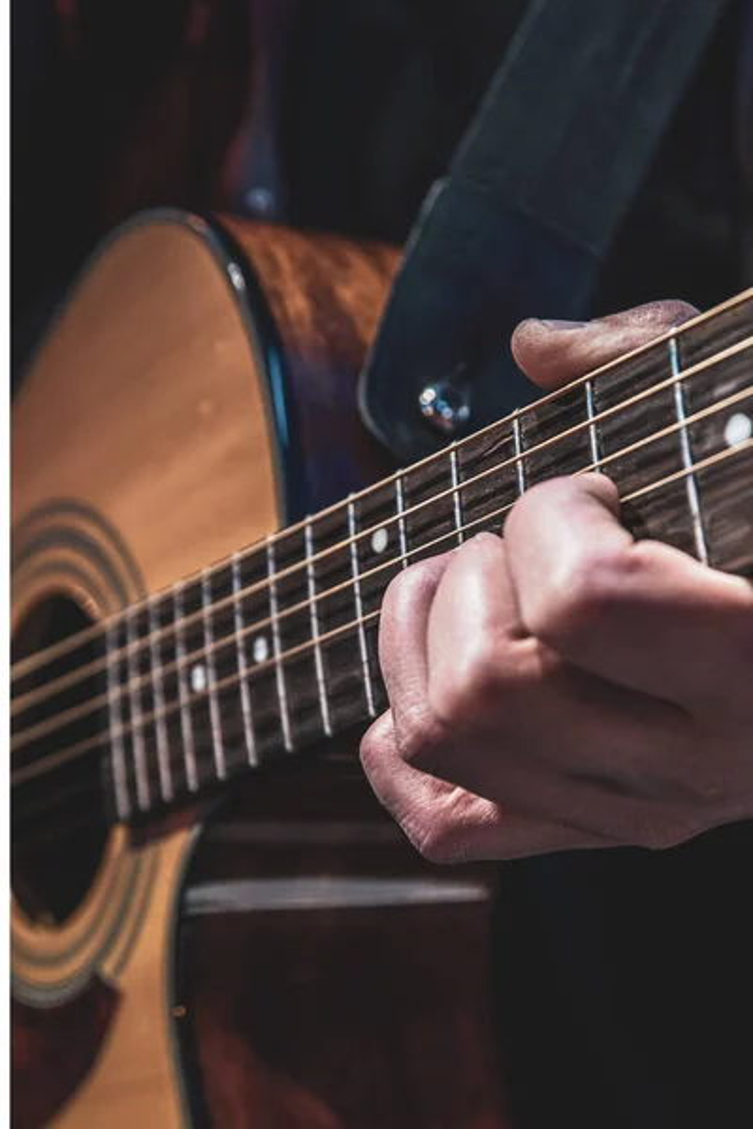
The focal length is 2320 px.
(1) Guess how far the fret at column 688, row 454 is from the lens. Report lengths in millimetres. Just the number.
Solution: 438
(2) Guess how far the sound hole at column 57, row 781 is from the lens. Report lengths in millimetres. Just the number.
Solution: 702
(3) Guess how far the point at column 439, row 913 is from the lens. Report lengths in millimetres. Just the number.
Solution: 608
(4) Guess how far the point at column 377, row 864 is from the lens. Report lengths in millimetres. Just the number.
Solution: 614
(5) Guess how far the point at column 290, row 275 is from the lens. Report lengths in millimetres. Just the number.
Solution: 648
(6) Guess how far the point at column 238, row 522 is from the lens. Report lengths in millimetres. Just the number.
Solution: 625
